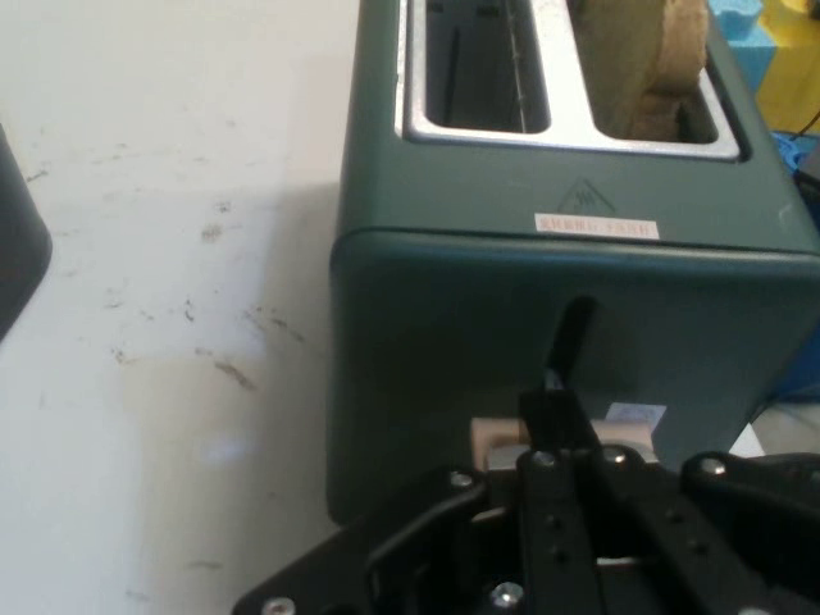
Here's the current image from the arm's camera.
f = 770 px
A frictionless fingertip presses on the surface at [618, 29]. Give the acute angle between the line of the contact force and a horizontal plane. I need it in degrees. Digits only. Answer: 10
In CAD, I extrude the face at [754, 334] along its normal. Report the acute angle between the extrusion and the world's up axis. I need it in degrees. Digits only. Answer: 88
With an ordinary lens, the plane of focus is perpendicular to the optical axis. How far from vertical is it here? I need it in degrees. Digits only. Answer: 49
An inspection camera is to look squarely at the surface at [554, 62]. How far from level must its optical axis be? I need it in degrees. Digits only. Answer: 89
